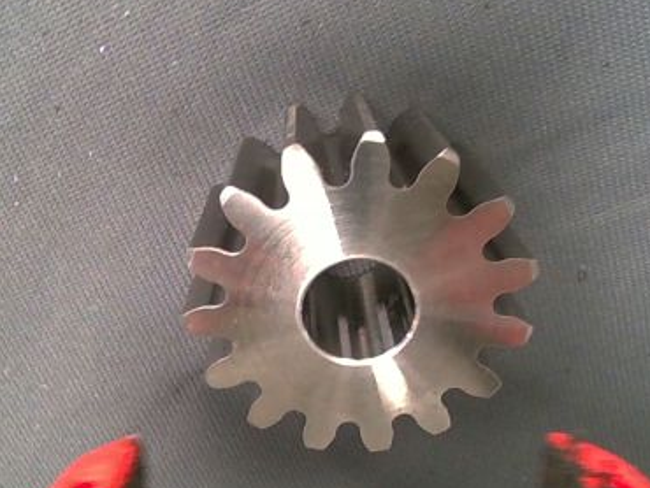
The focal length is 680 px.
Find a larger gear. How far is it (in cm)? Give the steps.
Pixel: (359, 287)
Opposite edges: (234, 171), (463, 391)
Apparent size = √((463 - 234)² + (391 - 171)²) = 318 px
Physical size ≈ 4.7 cm
Depth = focal length · physical size / apparent size = 680 · 4.7 / 318 = 10.1 cm
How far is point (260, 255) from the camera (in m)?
0.094
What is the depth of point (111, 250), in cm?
12.6
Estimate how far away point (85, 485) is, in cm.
8.1
